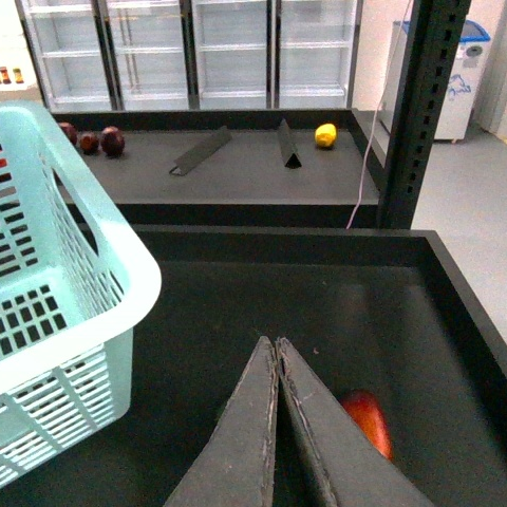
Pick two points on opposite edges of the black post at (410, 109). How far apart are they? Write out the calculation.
True span ~ 6.9 cm
Edges: (396, 106), (438, 117)
Span in pixels = sqrt((438 - 396)**2 + (117 - 106)**2) = 43 px
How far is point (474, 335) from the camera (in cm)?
57.9
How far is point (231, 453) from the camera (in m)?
0.064
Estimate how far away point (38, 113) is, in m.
0.371
